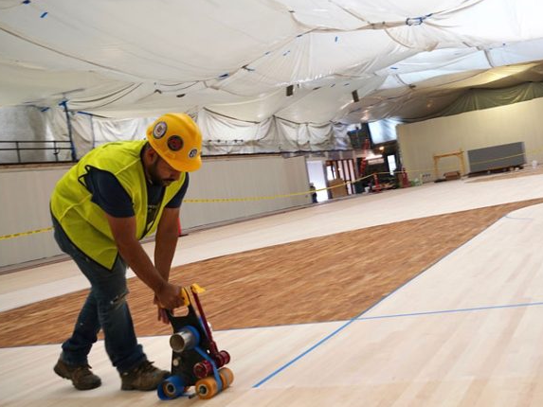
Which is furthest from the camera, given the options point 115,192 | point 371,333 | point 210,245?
point 210,245

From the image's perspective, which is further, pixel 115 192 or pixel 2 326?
pixel 2 326

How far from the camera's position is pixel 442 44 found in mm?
15282

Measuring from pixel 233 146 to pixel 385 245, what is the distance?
1641cm

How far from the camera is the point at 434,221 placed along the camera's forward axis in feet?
24.3

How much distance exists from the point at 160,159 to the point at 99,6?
28.6 feet

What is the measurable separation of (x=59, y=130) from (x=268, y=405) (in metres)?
16.1

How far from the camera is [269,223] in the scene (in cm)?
1449

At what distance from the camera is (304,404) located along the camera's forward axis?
1.95 metres

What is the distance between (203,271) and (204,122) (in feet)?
47.5

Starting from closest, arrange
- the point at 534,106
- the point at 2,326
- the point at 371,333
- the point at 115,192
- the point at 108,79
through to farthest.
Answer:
the point at 115,192
the point at 371,333
the point at 2,326
the point at 108,79
the point at 534,106

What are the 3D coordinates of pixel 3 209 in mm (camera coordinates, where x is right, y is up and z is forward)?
(-6488, -156, 14412)

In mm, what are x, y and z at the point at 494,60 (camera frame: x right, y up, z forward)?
(8606, 5578, 20025)

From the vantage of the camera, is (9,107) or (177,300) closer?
(177,300)

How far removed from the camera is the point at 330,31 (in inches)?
516

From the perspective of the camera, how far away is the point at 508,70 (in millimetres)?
23304

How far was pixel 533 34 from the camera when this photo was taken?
14217 millimetres

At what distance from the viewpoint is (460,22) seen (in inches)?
508

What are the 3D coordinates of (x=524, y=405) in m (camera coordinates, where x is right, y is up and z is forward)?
(0.76, -0.61, 1.54)

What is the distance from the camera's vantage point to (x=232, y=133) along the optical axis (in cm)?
2166

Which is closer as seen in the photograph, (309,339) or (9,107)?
(309,339)

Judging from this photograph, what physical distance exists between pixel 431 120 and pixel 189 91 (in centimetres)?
1639

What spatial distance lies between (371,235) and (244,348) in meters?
4.46
